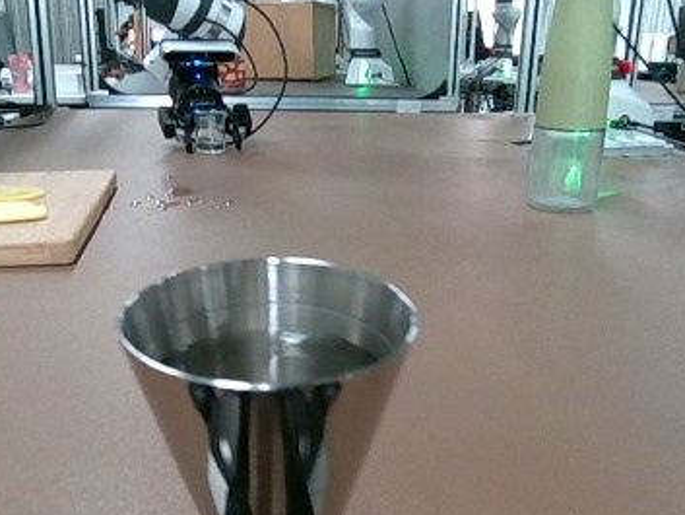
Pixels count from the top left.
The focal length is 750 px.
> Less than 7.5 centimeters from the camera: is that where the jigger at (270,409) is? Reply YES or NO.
NO
